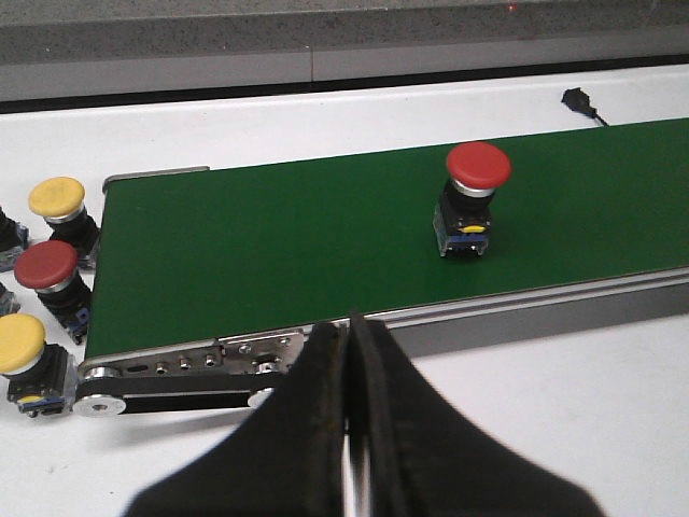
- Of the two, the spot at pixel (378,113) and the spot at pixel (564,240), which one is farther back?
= spot at pixel (378,113)
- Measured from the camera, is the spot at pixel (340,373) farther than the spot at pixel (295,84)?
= No
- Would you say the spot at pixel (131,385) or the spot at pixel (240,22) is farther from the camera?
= spot at pixel (240,22)
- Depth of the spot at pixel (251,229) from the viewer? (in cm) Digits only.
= 37.7
